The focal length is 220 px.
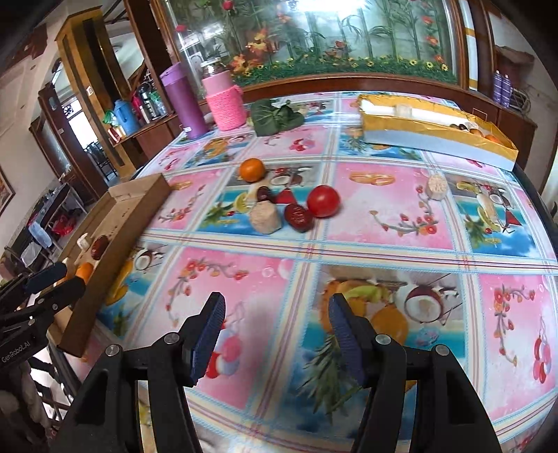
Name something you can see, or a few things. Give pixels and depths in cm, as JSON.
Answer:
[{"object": "pale chunk", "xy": [266, 218], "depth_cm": 19.1}, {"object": "flowery tablecloth", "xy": [384, 227], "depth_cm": 17.8}, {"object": "red tomato", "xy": [323, 200], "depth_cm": 18.6}, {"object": "dark date", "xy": [298, 217], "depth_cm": 18.9}, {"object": "orange", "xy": [252, 169], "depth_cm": 25.3}, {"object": "gold box", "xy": [436, 136], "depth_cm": 21.1}]

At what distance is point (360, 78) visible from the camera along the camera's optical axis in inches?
33.62

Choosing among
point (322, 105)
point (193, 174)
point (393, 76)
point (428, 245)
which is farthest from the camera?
point (393, 76)

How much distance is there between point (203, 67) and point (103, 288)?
47.2cm

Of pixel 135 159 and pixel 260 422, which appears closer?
pixel 260 422

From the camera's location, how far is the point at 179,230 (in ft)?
0.812

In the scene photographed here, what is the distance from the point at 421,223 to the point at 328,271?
0.344ft

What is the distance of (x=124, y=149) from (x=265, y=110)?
2052 mm

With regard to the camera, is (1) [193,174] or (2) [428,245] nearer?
(2) [428,245]

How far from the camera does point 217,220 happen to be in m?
0.239

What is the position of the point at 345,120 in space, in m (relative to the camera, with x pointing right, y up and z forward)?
(0.136, 0.235, 0.356)

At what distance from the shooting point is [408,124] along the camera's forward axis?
21.9 cm

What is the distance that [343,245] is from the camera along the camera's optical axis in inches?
6.96

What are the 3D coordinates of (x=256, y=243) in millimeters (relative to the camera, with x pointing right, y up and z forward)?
(-18, -3, 201)

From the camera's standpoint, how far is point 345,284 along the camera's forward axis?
0.153 m

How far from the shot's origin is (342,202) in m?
0.209

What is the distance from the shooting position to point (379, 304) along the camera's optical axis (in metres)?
0.136

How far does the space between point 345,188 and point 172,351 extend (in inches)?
8.59
